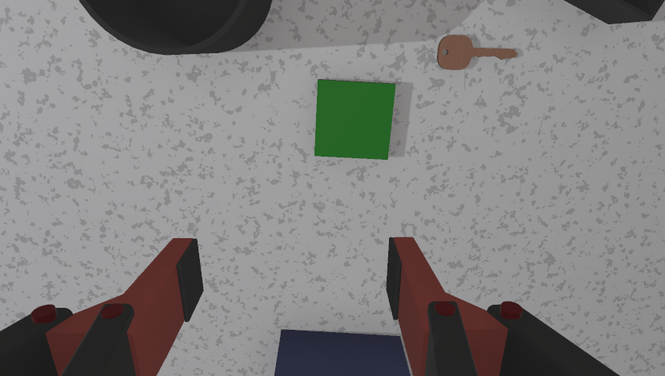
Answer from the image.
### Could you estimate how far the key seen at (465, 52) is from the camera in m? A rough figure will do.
The camera is 0.27 m from the key seen at (465, 52).

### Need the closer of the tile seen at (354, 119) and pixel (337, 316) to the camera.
It's the tile seen at (354, 119).

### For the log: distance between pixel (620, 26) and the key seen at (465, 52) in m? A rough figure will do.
I'd say 0.11 m.

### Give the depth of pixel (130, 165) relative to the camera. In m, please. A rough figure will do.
It's 0.30 m away.

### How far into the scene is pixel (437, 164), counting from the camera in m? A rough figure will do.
About 0.30 m from the camera.

